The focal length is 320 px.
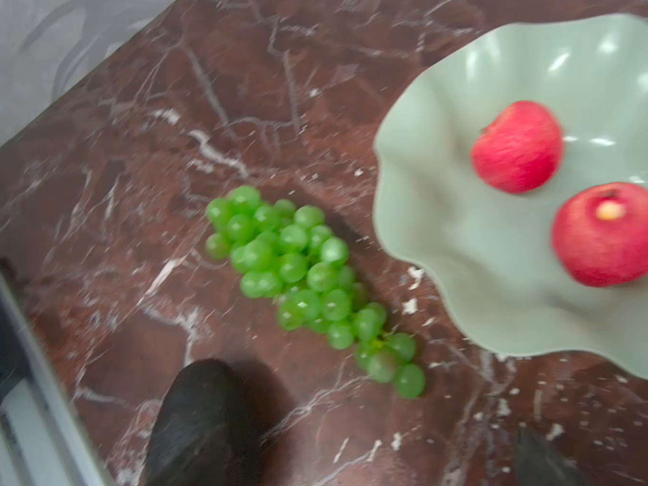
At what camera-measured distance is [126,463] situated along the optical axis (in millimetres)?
243

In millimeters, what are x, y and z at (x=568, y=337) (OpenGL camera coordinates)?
(110, -40, -130)

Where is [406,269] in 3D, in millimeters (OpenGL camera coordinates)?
(63, -20, -238)

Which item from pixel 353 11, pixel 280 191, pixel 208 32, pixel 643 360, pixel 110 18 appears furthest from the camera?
pixel 110 18

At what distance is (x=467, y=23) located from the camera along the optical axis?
33.9 cm

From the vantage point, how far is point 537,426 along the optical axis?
168 millimetres

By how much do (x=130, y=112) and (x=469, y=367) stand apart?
1.599 feet

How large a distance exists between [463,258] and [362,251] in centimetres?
7.8

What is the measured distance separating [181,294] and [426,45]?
0.337m

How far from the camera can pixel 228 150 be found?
36.4 centimetres

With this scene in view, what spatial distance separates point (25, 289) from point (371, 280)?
357 millimetres

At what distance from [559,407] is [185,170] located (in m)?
0.385

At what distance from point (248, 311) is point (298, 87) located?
0.244 metres

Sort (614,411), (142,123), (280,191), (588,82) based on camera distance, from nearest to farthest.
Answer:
1. (614,411)
2. (588,82)
3. (280,191)
4. (142,123)

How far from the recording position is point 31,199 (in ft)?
1.428

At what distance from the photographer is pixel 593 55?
20.7cm

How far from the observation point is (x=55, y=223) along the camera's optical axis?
40.0 cm

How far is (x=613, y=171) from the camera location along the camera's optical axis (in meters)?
0.207

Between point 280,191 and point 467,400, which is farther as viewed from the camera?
point 280,191

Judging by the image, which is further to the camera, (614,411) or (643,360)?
(614,411)

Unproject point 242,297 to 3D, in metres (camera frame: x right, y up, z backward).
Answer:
(-0.065, -0.043, -0.275)

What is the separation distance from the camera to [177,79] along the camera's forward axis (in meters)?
0.460
